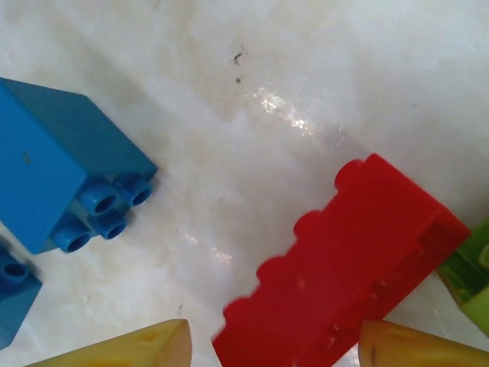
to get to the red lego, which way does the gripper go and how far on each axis Should be 0.5 in to the right, 1.2 in up and 0.4 in back.
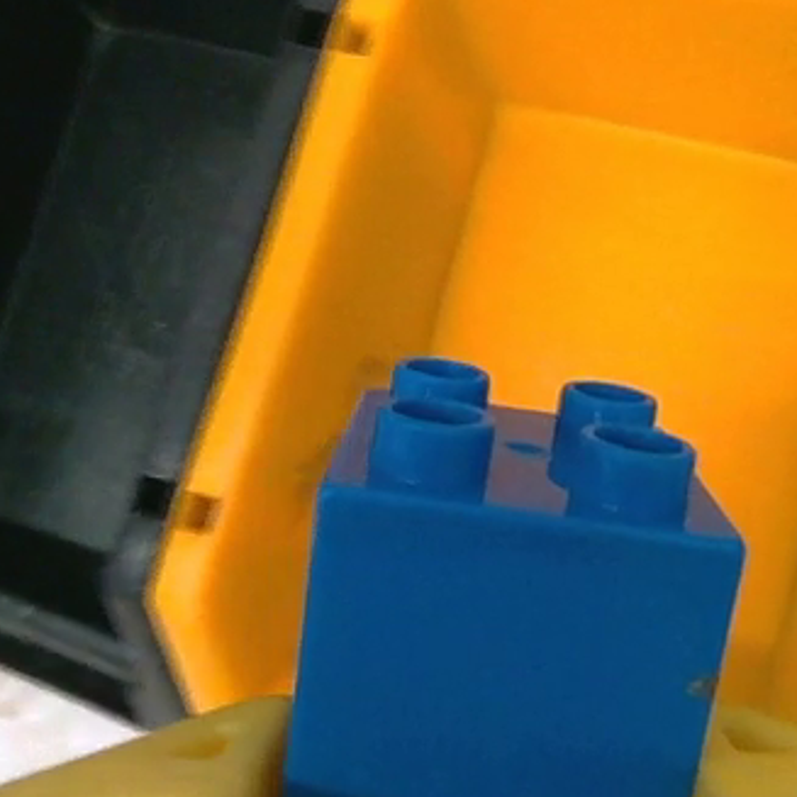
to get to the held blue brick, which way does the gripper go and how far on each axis Should be 0.1 in to the right, 1.0 in up and 0.5 in back.
